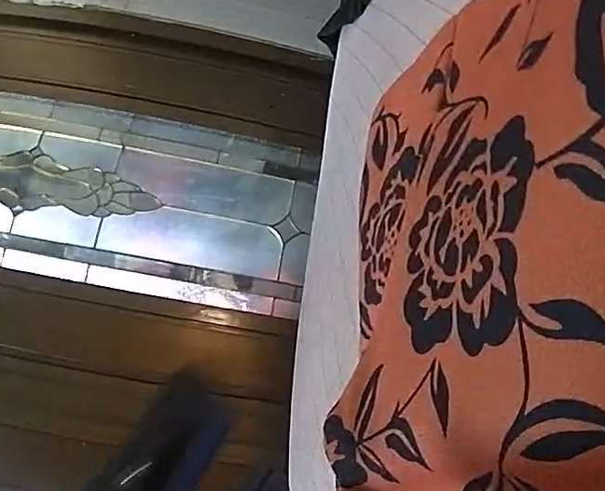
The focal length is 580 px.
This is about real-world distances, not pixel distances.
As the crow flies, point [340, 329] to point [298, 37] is 93.1 centimeters.
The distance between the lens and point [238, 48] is 120.7 centimeters.
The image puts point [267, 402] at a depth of 105.1 centimeters.
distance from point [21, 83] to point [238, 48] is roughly 48.6 centimeters
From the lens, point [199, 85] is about 118.9 centimeters away.
